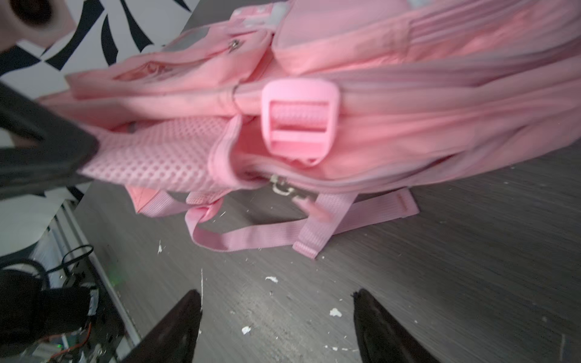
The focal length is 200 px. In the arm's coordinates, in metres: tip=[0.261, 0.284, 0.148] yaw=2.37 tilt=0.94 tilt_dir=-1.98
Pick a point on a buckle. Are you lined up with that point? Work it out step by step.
Buckle: at (300, 122)
Where the gripper would land if it went straight down: (345, 286)
Gap right in the image ≈ 0.014 m (measured parallel to the ground, though from here the point appears left of the landing spot)
Gap up in the image ≈ 0.073 m
Image right, in the arm's axes = (cos(yaw), sin(yaw)) = (cos(2.37), sin(2.37)) = (-0.717, 0.697)
Image up, in the arm's axes = (-sin(yaw), cos(yaw)) = (-0.697, -0.717)
Move = gap right × image right + gap up × image up = 0.014 × (-0.717, 0.697) + 0.073 × (-0.697, -0.717) = (-0.061, -0.043) m
Target = tip + move = (0.261, 0.284) + (-0.061, -0.043) = (0.200, 0.241) m
Length of the move = √((-0.061)² + (-0.043)²) = 0.075 m
Lined up (within 0.02 m)? 0.075 ≥ 0.02, so no
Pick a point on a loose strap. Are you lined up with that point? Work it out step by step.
Loose strap: at (251, 233)
Where the gripper would land if it went straight down: (345, 286)
Gap right in the image ≈ -0.113 m
Gap up in the image ≈ 0.055 m
Image right, in the arm's axes = (cos(yaw), sin(yaw)) = (cos(2.37), sin(2.37)) = (-0.717, 0.697)
Image up, in the arm's axes = (-sin(yaw), cos(yaw)) = (-0.697, -0.717)
Move = gap right × image right + gap up × image up = -0.113 × (-0.717, 0.697) + 0.055 × (-0.697, -0.717) = (0.043, -0.118) m
Target = tip + move = (0.261, 0.284) + (0.043, -0.118) = (0.304, 0.166) m
Length of the move = √(0.043² + (-0.118)²) = 0.126 m
Lined up (within 0.02 m)? 0.126 ≥ 0.02, so no
